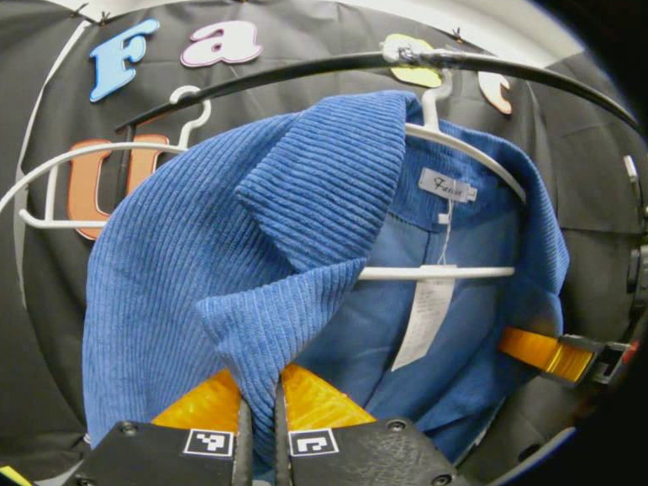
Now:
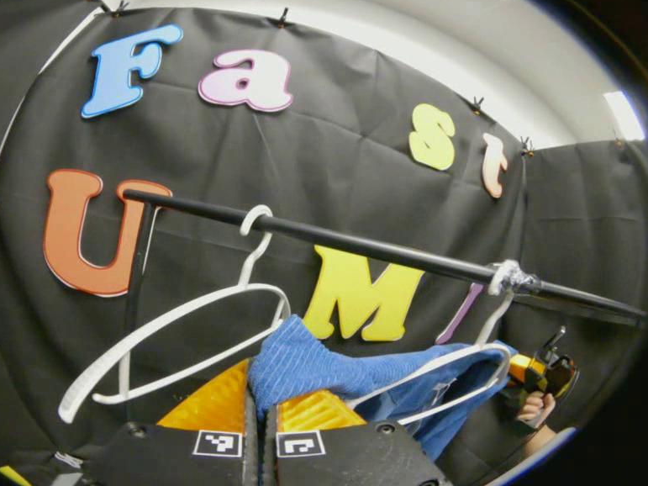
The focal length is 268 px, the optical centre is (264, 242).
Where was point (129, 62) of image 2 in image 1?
[120, 54]
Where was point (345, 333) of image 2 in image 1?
hidden
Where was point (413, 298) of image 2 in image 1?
hidden
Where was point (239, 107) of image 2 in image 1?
[217, 64]
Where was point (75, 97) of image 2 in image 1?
[82, 89]
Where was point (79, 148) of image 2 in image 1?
[91, 124]
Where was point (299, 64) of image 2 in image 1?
[265, 24]
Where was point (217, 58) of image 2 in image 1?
[192, 34]
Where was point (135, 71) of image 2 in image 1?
[127, 58]
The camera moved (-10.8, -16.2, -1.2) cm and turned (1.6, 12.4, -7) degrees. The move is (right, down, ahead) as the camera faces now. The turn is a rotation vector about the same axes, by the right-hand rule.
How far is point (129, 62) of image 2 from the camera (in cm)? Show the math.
Same point in image 1: (120, 54)
Lens distortion: too large to triangulate
Depth ≈ 42.7 cm
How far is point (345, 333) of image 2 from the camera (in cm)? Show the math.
Same point in image 1: hidden, so can't triangulate
Depth ≈ 58.1 cm
